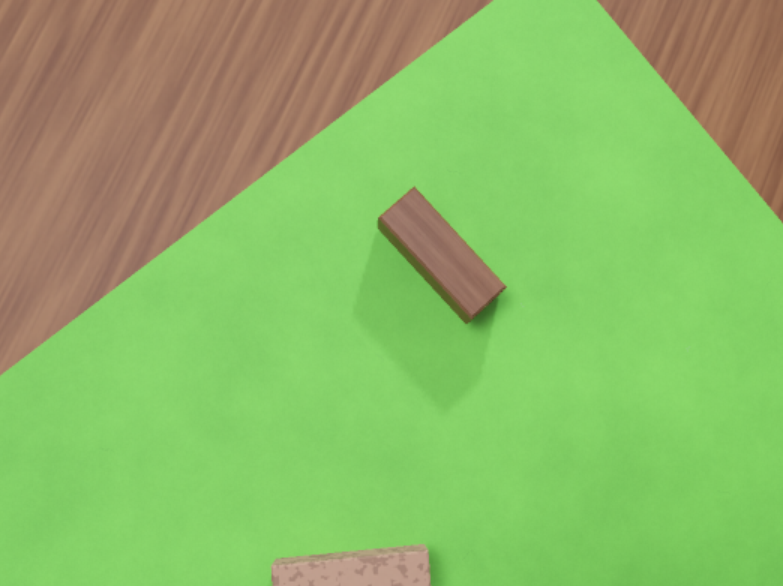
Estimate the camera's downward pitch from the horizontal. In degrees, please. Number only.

80

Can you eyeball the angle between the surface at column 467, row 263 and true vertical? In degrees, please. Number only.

90

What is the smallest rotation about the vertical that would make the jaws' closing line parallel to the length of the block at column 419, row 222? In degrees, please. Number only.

48

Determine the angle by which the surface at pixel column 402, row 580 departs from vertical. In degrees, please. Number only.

90

